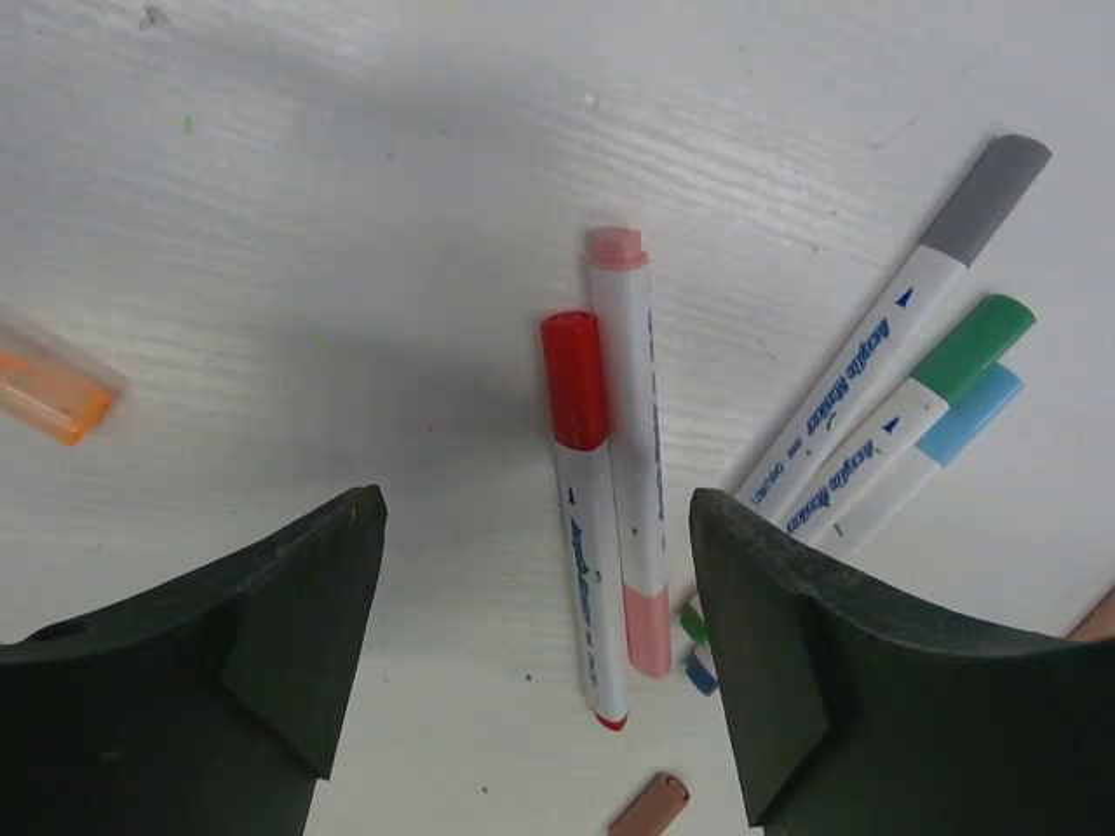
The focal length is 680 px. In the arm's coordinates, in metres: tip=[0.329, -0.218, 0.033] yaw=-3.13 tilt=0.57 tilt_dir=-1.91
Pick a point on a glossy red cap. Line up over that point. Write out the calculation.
Glossy red cap: pixel (574, 382)
Where the gripper would land: (520, 465)
Gap right in the image ≈ 0.011 m
Gap up in the image ≈ 0.023 m
Image right, in the arm's axes = (cos(yaw), sin(yaw)) = (cos(-3.13), sin(-3.13)) = (-1.000, -0.012)
Image up, in the arm's axes = (-sin(yaw), cos(yaw)) = (0.012, -1.000)
Move = gap right · image right + gap up · image up = 0.011 · (-1.000, -0.012) + 0.023 · (0.012, -1.000) = (-0.011, -0.023) m
Goal = tip + move = (0.329, -0.218) + (-0.011, -0.023) = (0.318, -0.241) m
Distance to move = √((-0.011)² + (-0.023)²) = 0.025 m
Lined up before the move (within 0.02 m)? 0.025 ≥ 0.02, so no
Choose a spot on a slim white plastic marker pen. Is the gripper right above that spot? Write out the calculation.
Slim white plastic marker pen: pixel (591, 577)
Where the gripper would land: (520, 465)
Gap right in the image ≈ 0.018 m
Gap up in the image ≈ -0.033 m
Image right, in the arm's axes = (cos(yaw), sin(yaw)) = (cos(-3.13), sin(-3.13)) = (-1.000, -0.012)
Image up, in the arm's axes = (-sin(yaw), cos(yaw)) = (0.012, -1.000)
Move = gap right · image right + gap up · image up = 0.018 · (-1.000, -0.012) + (-0.033) · (0.012, -1.000) = (-0.018, 0.033) m
Goal = tip + move = (0.329, -0.218) + (-0.018, 0.033) = (0.311, -0.185) m
Distance to move = √((-0.018)² + 0.033²) = 0.038 m
Lined up (within 0.02 m)? 0.038 ≥ 0.02, so no
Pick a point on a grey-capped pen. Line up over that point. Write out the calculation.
Grey-capped pen: pixel (924, 288)
Where the gripper would land: (520, 465)
Gap right in the image ≈ 0.098 m
Gap up in the image ≈ 0.041 m
Image right, in the arm's axes = (cos(yaw), sin(yaw)) = (cos(-3.13), sin(-3.13)) = (-1.000, -0.012)
Image up, in the arm's axes = (-sin(yaw), cos(yaw)) = (0.012, -1.000)
Move = gap right · image right + gap up · image up = 0.098 · (-1.000, -0.012) + 0.041 · (0.012, -1.000) = (-0.098, -0.042) m
Goal = tip + move = (0.329, -0.218) + (-0.098, -0.042) = (0.231, -0.260) m
Distance to move = √((-0.098)² + (-0.042)²) = 0.107 m
Lined up before the move (within 0.02 m)? 0.107 ≥ 0.02, so no
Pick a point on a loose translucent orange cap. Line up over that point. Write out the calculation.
Loose translucent orange cap: pixel (53, 392)
Where the gripper would land: (520, 465)
Gap right in the image ≈ -0.095 m
Gap up in the image ≈ 0.027 m
Image right, in the arm's axes = (cos(yaw), sin(yaw)) = (cos(-3.13), sin(-3.13)) = (-1.000, -0.012)
Image up, in the arm's axes = (-sin(yaw), cos(yaw)) = (0.012, -1.000)
Move = gap right · image right + gap up · image up = -0.095 · (-1.000, -0.012) + 0.027 · (0.012, -1.000) = (0.095, -0.026) m
Goal = tip + move = (0.329, -0.218) + (0.095, -0.026) = (0.424, -0.244) m
Distance to move = √(0.095² + (-0.026)²) = 0.098 m
Lined up before the move (within 0.02 m)? 0.098 ≥ 0.02, so no
